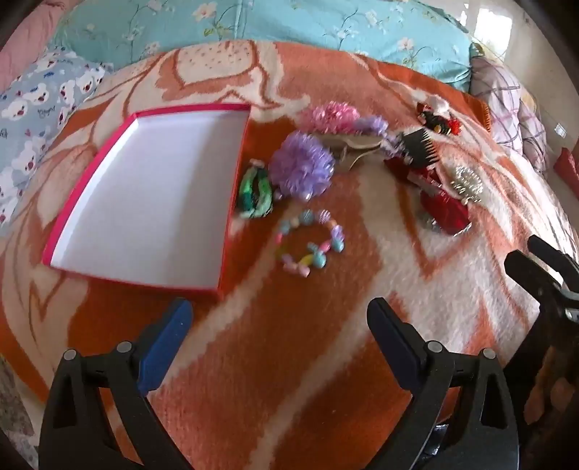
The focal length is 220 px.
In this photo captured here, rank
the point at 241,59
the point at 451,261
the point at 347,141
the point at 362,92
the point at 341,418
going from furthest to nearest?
the point at 241,59, the point at 362,92, the point at 347,141, the point at 451,261, the point at 341,418

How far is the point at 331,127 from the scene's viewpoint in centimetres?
25.1

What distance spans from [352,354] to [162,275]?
16.3 centimetres

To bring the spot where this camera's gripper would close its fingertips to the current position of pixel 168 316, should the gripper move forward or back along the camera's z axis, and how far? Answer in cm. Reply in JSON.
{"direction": "back", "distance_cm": 4.4}

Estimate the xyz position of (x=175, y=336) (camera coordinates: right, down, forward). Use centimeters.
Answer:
(-4.6, 4.5, 8.6)

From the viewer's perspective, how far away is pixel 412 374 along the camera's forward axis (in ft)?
0.195

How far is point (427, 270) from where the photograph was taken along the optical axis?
6.38 inches

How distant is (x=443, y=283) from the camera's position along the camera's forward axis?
154mm

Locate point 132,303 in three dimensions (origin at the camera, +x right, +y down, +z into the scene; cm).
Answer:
(-12.3, 5.6, 15.4)

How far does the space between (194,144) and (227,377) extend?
0.279 meters

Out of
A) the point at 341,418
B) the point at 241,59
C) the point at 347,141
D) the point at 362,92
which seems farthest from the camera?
the point at 241,59

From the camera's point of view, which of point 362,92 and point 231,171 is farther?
point 362,92

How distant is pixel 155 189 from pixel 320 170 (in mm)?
183

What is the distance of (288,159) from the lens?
228 mm

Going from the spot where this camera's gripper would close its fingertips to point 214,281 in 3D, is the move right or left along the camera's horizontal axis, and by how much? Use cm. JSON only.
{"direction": "left", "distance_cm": 5.1}

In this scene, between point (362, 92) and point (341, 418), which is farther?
point (362, 92)

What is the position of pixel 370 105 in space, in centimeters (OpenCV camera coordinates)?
(17.4, -24.9, 34.2)

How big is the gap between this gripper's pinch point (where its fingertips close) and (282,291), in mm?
46

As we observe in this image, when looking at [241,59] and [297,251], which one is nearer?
[297,251]

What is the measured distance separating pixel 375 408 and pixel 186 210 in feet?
0.795

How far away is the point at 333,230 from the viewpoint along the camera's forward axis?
18.1 centimetres

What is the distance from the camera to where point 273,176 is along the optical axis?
237 millimetres

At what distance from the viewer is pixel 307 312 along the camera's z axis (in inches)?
6.20

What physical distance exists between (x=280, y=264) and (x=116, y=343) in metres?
0.159

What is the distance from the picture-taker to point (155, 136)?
28.2cm

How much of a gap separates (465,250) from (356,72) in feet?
1.612

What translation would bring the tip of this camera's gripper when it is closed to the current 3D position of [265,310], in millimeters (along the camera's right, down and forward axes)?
(-10, 23, 40)
